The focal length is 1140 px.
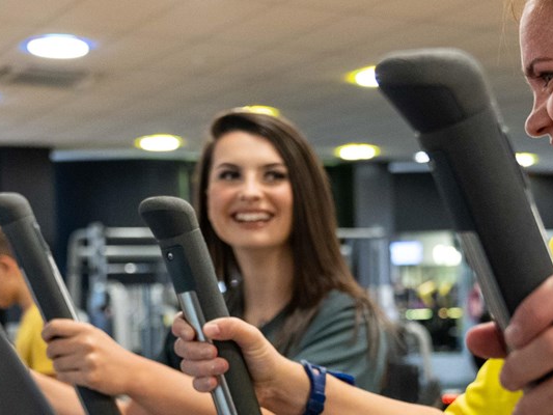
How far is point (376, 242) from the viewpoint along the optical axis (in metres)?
12.2

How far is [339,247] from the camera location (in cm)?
208

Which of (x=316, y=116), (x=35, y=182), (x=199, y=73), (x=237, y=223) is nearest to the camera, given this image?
(x=237, y=223)

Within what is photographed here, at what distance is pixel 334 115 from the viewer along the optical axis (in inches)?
353

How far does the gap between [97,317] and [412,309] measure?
3842 millimetres

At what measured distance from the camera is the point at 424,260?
1298 centimetres

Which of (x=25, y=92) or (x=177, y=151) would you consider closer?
(x=25, y=92)

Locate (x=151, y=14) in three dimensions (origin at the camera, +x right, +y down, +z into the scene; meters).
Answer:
(-0.59, -0.91, 5.42)

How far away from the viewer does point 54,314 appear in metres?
1.10

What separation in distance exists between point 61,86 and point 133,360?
647 centimetres

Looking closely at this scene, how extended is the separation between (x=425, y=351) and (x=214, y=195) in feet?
7.31

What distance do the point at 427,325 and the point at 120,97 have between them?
5.27 metres

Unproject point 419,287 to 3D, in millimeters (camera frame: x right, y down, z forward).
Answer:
(1590, 891, 12593)

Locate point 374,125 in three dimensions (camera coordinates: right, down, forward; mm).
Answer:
(835, -705, 9724)

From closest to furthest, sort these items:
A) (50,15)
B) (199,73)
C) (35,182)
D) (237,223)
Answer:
1. (237,223)
2. (50,15)
3. (199,73)
4. (35,182)

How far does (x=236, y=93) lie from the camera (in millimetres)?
7799

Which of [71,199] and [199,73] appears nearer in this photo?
[199,73]

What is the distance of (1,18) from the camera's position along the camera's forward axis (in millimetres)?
5477

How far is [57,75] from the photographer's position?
7.09 m

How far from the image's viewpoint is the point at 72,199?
1248 cm

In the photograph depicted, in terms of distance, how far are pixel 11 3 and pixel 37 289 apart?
4355 millimetres

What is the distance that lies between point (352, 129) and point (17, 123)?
2.84m

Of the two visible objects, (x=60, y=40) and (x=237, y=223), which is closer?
(x=237, y=223)
